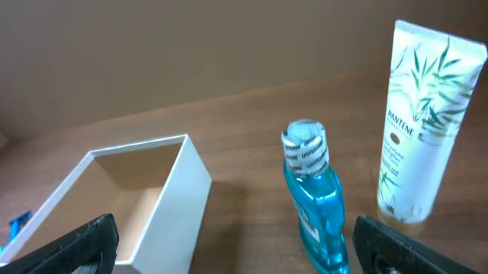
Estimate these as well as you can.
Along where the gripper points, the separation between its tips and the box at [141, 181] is 0.287 m.
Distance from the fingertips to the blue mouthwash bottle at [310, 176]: 0.102 m.
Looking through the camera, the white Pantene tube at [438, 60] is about 0.158 m away.
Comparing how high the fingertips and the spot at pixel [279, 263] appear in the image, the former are higher.
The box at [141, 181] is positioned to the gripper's left.
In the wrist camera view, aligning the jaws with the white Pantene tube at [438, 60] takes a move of 0.126 m right and 0.050 m up.
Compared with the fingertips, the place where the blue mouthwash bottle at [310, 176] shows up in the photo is higher.
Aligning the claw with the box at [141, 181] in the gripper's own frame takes 0.178 m left and 0.181 m down.
